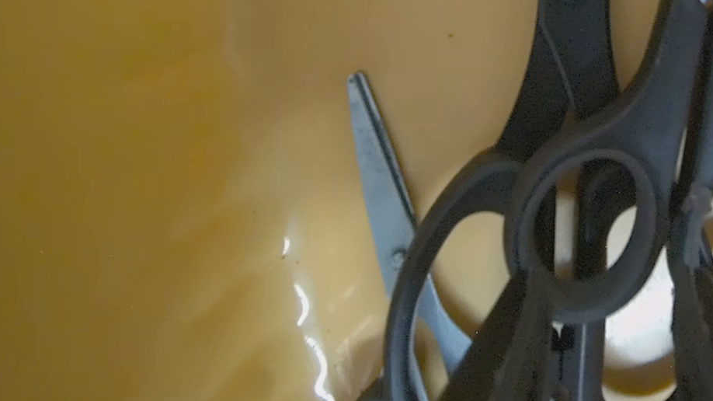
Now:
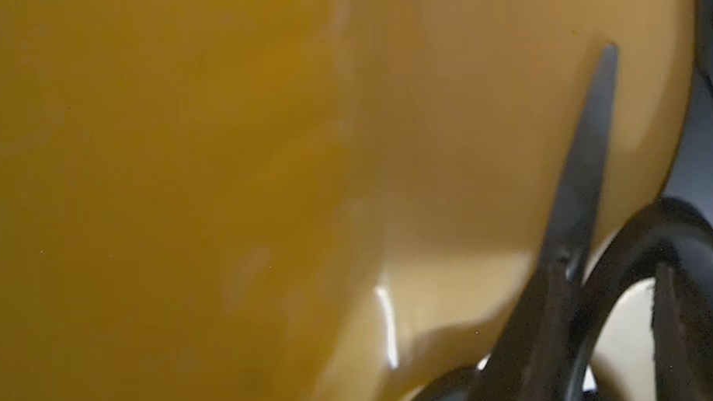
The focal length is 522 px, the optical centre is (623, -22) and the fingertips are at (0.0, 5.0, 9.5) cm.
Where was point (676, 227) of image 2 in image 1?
[505, 160]
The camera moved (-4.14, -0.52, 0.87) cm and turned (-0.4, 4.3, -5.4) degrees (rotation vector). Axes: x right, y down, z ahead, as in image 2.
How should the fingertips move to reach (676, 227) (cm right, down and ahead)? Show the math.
In image 1: (505, 160)
Lens distortion: small
With the camera's turn undone = (505, 160) rotated by (0.4, -4.3, 5.4) degrees = (446, 146)
Disparity in x = 446 − 676 = -230 px
Pixels from centre = 446 − 623 = -177 px
Depth = (focal length × move right − pixels from centre × move ahead) ÷ disparity = (522 × (-4.14) − (-177) × 0.87) ÷ (-230) = (-2161.08 − (-153.99)) ÷ (-230) = -2007.09 ÷ (-230) = 8.7 cm
Right of the camera ≈ 0.9 cm
Down from the camera ≈ 3.9 cm
Offset = (right, down, depth) − fingertips = (0.9, 3.9, 8.7) − (0.0, 5.0, 9.5) = (0.9, -1.1, -0.8) cm
Between the fingers? maybe
